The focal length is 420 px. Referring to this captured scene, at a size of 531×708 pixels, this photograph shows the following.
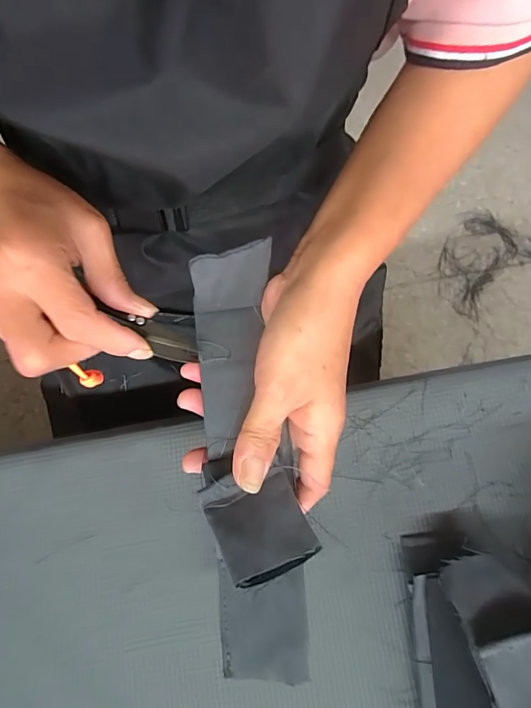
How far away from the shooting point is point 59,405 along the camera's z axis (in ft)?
1.55

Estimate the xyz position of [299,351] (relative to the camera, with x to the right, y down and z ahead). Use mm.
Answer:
(15, -2, 191)

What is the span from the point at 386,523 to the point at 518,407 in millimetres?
127

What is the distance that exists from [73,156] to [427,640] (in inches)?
13.79

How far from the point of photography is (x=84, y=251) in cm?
20.3

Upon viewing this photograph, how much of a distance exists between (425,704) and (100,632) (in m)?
0.21

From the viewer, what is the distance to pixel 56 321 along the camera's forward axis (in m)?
0.18

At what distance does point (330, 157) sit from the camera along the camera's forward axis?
308 mm

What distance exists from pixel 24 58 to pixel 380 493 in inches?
11.69

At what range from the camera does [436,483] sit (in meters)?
0.29

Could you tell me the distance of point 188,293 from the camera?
295 mm

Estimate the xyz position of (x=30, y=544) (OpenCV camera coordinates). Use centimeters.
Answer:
(-16.5, 13.3, 28.6)

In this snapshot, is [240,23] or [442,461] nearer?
[240,23]

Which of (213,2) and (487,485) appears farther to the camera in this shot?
(487,485)

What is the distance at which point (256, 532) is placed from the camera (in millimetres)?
189

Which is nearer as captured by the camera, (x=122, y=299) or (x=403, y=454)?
(x=122, y=299)

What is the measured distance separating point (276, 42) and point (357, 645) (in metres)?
0.33

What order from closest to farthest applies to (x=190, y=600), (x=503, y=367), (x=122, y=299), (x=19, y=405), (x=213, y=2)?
(x=213, y=2) < (x=122, y=299) < (x=190, y=600) < (x=503, y=367) < (x=19, y=405)

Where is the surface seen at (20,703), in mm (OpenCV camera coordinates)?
(-161, 228, 268)

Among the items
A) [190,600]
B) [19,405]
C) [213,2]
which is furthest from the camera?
[19,405]

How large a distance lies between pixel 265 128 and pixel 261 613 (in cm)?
23.4

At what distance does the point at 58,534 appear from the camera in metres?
0.29

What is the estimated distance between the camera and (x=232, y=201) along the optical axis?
0.917 feet
